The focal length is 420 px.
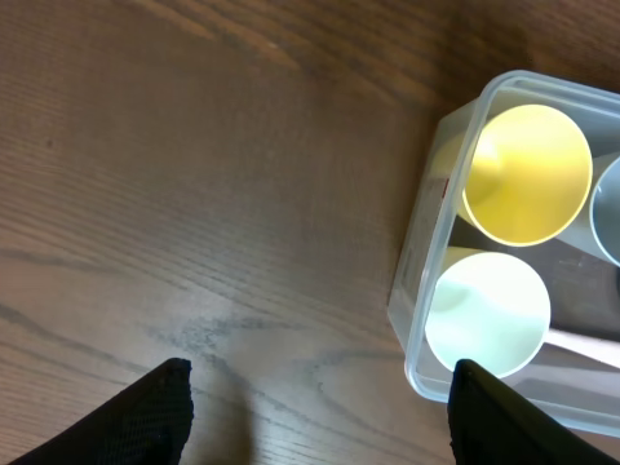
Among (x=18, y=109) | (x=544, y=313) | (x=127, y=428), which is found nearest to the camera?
(x=127, y=428)

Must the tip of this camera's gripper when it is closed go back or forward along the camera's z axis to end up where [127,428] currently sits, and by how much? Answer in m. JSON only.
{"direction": "back", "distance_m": 0.029}

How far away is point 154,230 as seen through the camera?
31.1 cm

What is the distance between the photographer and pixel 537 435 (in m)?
0.061

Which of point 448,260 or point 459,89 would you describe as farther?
point 459,89

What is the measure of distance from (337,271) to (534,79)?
0.182 meters

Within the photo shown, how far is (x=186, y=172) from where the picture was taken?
0.306 metres

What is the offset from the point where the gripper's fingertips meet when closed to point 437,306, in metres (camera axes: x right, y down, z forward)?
(0.073, 0.009, 0.146)

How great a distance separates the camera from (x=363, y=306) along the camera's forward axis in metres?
0.329

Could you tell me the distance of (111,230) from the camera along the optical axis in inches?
12.16

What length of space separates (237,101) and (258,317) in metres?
0.161

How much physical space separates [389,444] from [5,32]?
421mm

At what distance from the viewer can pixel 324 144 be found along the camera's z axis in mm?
308

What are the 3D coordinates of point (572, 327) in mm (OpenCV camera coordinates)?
(217, 78, 341)

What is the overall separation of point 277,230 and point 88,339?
16.6cm

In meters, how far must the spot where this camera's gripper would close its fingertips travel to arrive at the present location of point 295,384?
0.256

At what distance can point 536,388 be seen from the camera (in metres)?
0.315

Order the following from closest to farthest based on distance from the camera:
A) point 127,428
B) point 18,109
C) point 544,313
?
point 127,428
point 544,313
point 18,109

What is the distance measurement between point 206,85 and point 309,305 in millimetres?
178

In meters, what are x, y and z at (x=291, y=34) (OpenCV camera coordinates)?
(-0.013, -0.140, 0.295)

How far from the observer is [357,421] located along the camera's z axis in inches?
13.55

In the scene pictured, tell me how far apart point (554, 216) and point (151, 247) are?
0.270 meters

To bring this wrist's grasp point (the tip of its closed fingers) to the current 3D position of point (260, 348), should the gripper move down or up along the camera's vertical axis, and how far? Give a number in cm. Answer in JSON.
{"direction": "down", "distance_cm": 5.7}

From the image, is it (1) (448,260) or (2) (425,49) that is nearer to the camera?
(1) (448,260)

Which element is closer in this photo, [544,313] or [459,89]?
[544,313]

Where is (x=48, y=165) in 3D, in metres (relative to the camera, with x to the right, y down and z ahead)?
(-0.186, -0.047, 0.299)

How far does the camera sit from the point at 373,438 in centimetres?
34.8
